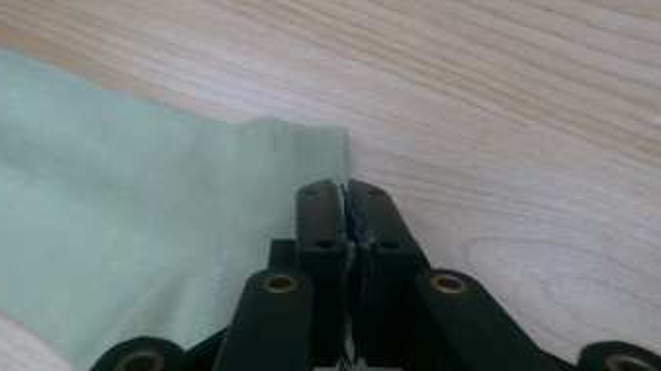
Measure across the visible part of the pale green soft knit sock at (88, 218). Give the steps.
True span ≈ 7.9 cm
Edges: (58, 349), (118, 94)
Span in the image = √((118 − 58)² + (349 − 94)²) = 262 px
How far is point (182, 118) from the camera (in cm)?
13.3
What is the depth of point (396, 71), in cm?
13.8
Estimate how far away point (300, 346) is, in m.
0.057
